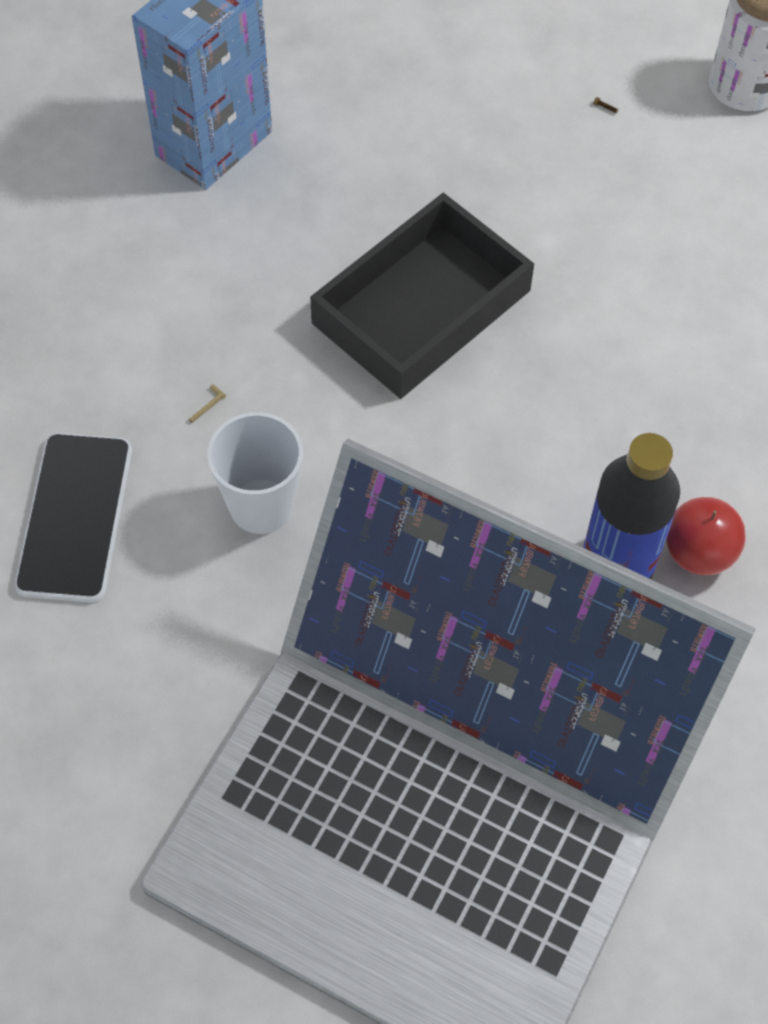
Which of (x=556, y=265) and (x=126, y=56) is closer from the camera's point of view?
(x=556, y=265)

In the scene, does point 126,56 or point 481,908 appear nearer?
point 481,908

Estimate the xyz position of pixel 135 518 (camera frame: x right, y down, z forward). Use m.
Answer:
(-0.195, 0.005, 1.272)

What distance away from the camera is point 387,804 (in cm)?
114.9

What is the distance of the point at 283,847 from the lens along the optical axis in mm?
1134

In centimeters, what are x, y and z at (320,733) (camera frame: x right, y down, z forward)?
(-4.6, 16.0, 117.5)

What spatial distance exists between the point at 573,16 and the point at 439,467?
513 mm

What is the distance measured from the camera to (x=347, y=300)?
1369 millimetres

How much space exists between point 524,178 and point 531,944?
68.0cm

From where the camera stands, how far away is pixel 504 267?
4.510ft

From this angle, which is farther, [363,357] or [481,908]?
[363,357]

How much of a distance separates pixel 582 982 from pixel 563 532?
349mm

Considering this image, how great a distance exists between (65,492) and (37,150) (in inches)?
14.18

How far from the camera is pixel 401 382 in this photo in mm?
1305

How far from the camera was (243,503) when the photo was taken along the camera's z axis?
120.9 cm

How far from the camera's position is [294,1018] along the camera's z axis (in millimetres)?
1090

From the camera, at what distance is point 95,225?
141.0 centimetres
